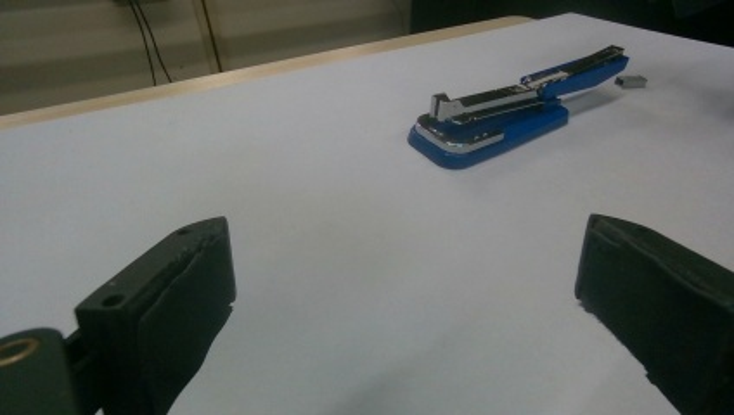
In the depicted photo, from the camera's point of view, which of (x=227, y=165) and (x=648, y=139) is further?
(x=648, y=139)

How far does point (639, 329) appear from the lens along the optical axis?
7.6 cm

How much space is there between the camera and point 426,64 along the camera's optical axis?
415mm

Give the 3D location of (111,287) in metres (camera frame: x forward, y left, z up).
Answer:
(0.063, 0.043, -0.014)

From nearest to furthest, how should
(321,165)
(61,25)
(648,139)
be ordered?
(321,165), (648,139), (61,25)

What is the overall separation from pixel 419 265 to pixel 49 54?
4.451 ft

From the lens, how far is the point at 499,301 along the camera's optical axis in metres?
0.176

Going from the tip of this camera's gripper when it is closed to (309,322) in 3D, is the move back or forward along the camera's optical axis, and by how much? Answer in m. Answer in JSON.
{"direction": "forward", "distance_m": 0.055}

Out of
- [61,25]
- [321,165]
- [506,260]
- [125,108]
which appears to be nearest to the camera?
[506,260]

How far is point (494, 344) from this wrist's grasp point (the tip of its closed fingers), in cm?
8.2

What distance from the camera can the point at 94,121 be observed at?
1.025 ft

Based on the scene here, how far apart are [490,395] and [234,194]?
7.17 inches

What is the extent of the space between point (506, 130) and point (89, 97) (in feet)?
4.421

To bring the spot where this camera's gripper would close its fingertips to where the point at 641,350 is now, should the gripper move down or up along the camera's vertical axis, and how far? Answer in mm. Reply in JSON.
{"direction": "down", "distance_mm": 22}

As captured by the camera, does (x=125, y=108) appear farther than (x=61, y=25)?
No

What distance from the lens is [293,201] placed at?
233 mm

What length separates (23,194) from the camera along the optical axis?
0.240m

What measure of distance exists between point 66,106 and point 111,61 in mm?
975

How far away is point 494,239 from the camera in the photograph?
0.679 feet

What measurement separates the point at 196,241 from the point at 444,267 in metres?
0.140

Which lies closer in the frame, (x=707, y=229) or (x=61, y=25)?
(x=707, y=229)

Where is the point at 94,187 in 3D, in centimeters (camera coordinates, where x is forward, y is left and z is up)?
(24.5, 18.0, 1.3)

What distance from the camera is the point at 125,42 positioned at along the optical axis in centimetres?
115.3

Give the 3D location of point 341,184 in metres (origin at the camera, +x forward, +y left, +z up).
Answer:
(0.248, 0.017, 0.016)

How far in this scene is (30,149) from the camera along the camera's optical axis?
281 mm

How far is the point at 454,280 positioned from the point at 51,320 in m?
0.188

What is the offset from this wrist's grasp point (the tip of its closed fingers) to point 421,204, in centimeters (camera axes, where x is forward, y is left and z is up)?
(11.7, -2.4, 0.9)
